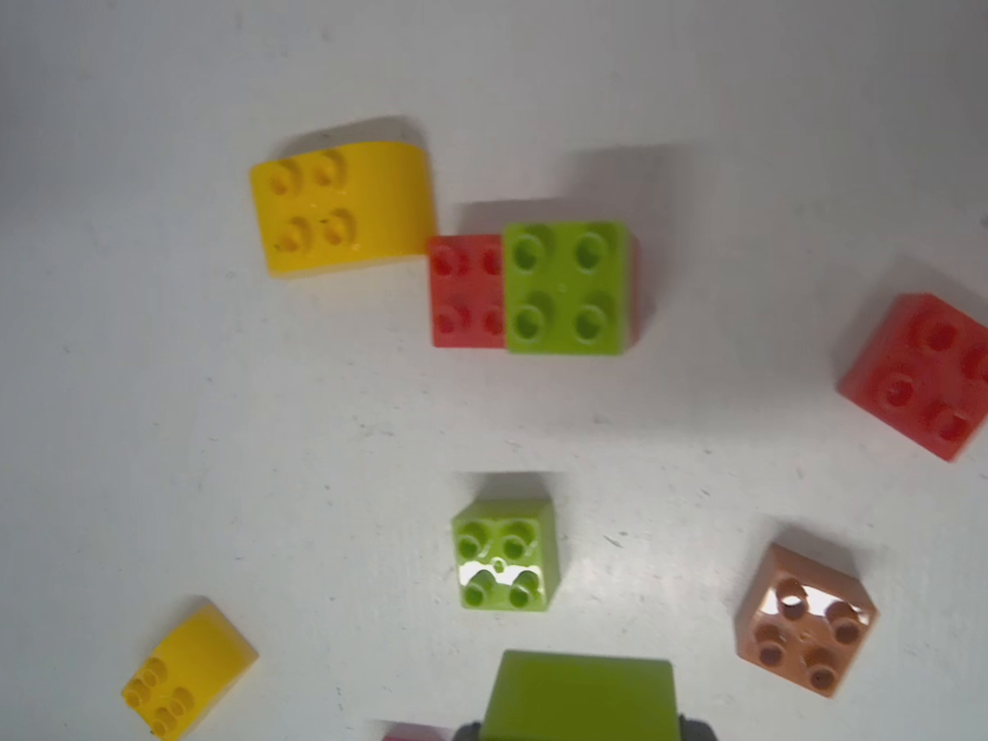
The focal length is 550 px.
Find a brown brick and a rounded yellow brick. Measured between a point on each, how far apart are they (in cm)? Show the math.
Brown brick: at (808, 618), depth ≈ 16.3 cm
Rounded yellow brick: at (337, 205), depth ≈ 17.1 cm
Offset in the image plane ≈ 18.4 cm
Depth offset = 17.1 - 16.3 = 0.8 cm
Straight-line distance = √(offset in the image plane² + depth offset²) = √(18.4² + 0.8²) = 18.4 cm
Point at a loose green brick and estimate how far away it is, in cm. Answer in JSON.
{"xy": [505, 553], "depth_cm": 17.9}
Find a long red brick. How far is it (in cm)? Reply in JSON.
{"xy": [460, 291], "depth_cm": 16.7}
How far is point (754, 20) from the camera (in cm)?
15.2
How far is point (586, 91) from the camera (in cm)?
16.5
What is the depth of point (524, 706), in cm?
8.7
